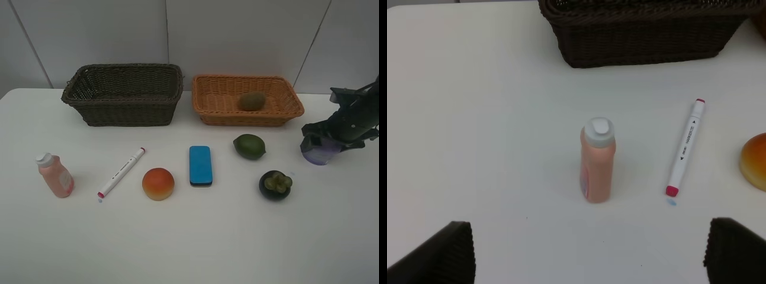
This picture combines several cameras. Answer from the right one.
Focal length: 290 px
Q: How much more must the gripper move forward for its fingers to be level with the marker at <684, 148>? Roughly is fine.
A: 259 millimetres.
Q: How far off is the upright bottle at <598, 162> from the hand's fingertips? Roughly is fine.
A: 176 millimetres.
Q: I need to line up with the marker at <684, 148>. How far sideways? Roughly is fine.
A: 144 millimetres to the right.
